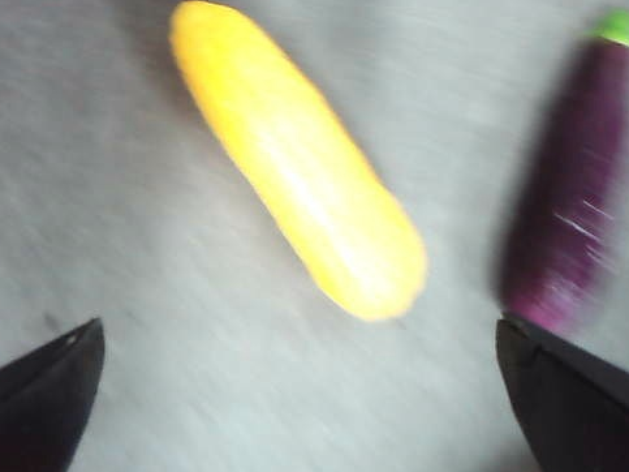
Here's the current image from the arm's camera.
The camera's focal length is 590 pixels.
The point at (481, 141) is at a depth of 28.4 cm.
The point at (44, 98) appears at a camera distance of 20.5 cm.
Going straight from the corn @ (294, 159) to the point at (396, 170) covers 7.3 cm.
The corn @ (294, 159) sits 20.9 cm from the camera.
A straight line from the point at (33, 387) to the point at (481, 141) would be 23.4 cm long.
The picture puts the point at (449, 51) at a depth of 27.1 cm.
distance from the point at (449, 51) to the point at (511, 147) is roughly 5.8 cm
